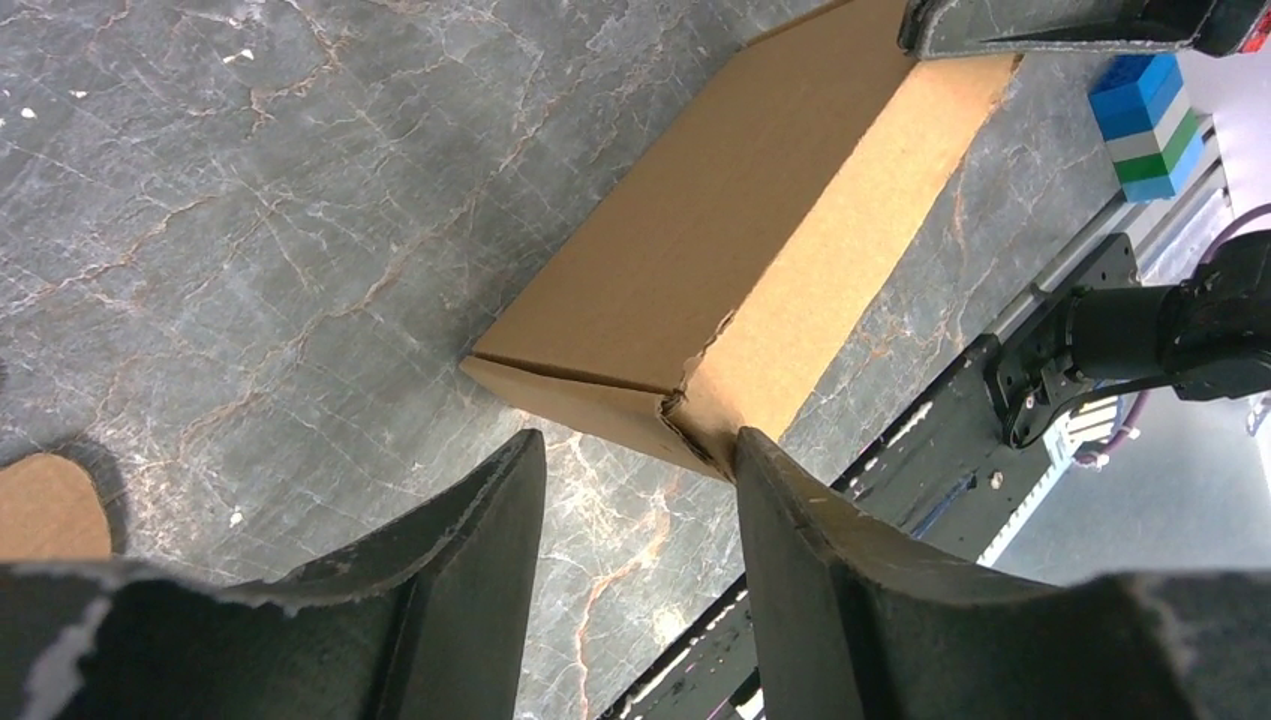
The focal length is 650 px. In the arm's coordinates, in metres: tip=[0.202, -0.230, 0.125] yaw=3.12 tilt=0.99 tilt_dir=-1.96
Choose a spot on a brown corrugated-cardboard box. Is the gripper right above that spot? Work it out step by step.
Brown corrugated-cardboard box: pixel (664, 344)
Where the gripper would land: (637, 442)
Error right in the image: about 0.011 m
Error up in the image: about 0.022 m
Image right, in the arm's axes = (cos(yaw), sin(yaw)) = (cos(3.12), sin(3.12)) = (-1.000, 0.022)
Image up, in the arm's axes = (-sin(yaw), cos(yaw)) = (-0.022, -1.000)
Move = error right * image right + error up * image up = 0.011 * (-1.000, 0.022) + 0.022 * (-0.022, -1.000) = (-0.011, -0.022) m
Target = tip + move = (0.202, -0.230) + (-0.011, -0.022) = (0.191, -0.252) m
Length of the move = sqrt((-0.011)^2 + (-0.022)^2) = 0.025 m
Lined up (within 0.02 m)? 0.025 >= 0.02, so no
